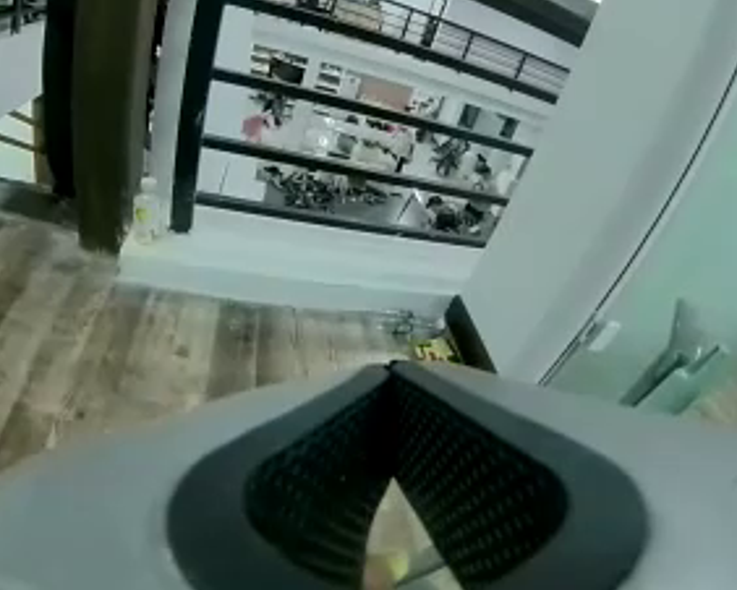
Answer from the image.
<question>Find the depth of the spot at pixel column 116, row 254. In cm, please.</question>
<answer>101.5 cm</answer>
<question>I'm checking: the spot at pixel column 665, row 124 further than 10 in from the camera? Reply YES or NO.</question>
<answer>YES</answer>
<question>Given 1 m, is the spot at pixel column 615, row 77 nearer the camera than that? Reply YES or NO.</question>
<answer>YES</answer>
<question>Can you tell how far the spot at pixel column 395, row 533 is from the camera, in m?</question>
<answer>0.791 m</answer>
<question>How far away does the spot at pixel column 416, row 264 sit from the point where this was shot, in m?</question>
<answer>1.299 m</answer>
